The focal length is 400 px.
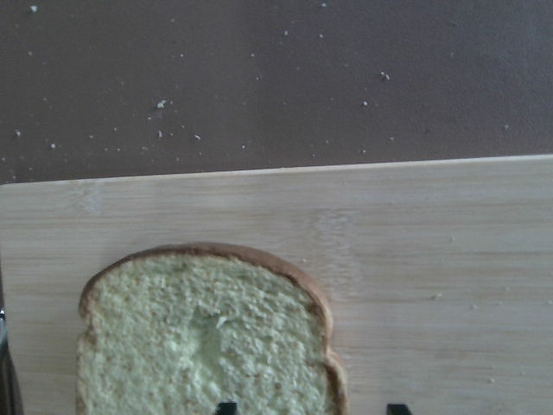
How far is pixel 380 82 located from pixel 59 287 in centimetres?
17.4

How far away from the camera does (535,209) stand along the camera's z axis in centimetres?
14.8

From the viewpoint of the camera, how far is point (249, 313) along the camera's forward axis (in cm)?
15.2

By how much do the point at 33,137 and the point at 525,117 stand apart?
9.02 inches

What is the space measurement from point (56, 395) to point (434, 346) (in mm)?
176

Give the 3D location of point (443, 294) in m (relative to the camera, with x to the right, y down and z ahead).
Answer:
(0.065, 0.035, 0.157)

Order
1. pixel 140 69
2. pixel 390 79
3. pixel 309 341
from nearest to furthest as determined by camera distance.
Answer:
pixel 309 341
pixel 390 79
pixel 140 69

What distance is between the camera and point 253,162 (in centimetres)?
18.3

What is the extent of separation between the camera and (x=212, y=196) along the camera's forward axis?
0.562 feet

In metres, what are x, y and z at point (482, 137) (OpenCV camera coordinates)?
(0.084, -0.028, 0.164)

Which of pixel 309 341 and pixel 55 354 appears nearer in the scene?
pixel 309 341

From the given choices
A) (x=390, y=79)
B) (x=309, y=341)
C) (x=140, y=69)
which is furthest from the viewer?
(x=140, y=69)

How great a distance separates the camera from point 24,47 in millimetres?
201

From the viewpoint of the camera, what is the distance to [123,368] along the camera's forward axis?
0.537 feet

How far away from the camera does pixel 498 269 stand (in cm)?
15.2

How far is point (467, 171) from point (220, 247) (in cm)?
9.9

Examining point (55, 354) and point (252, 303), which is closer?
point (252, 303)

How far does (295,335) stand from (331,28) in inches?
5.05

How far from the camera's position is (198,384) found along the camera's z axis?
0.159m

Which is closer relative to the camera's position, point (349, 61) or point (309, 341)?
point (309, 341)

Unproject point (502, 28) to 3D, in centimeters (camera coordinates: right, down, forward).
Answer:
(9.0, -7.1, 16.0)

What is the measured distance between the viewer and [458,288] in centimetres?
15.6

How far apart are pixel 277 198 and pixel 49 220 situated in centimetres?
10.9
